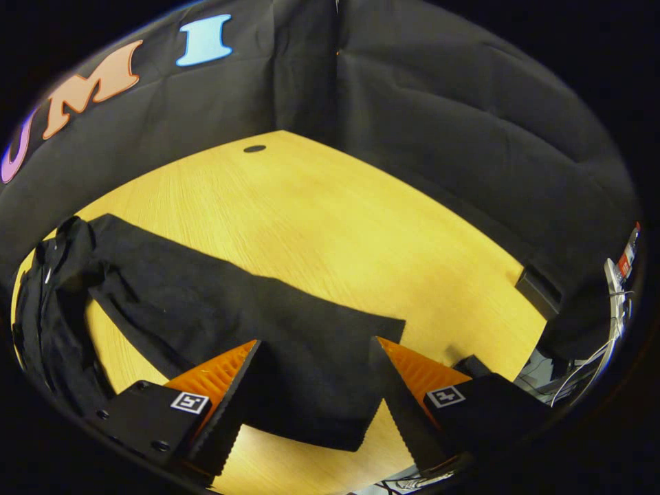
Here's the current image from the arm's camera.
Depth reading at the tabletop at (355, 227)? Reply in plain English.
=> From the lens, the tabletop at (355, 227) is about 25.9 centimeters away.
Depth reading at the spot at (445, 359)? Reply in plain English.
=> From the lens, the spot at (445, 359) is about 14.8 centimeters away.
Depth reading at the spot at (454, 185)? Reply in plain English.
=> From the lens, the spot at (454, 185) is about 61.6 centimeters away.
